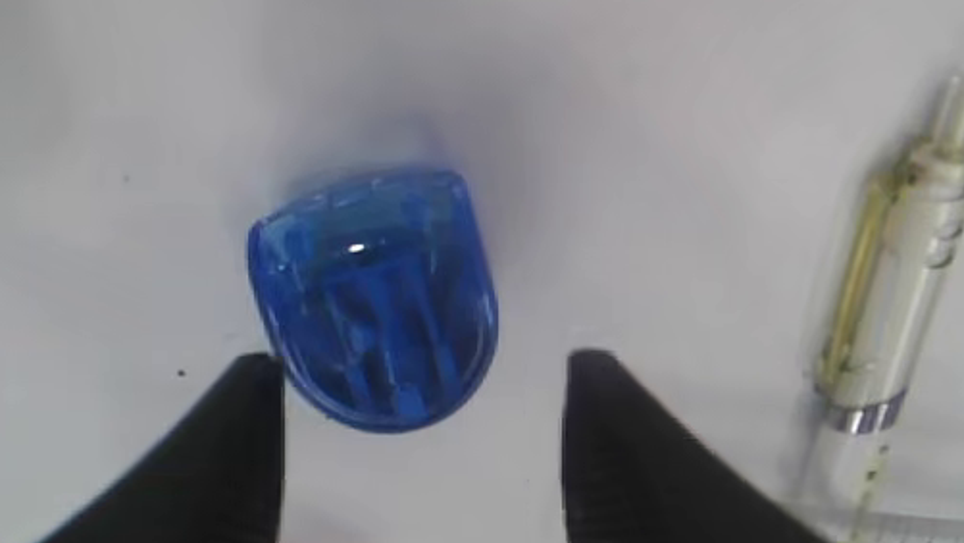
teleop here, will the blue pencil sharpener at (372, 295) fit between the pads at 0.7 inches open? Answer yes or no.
No

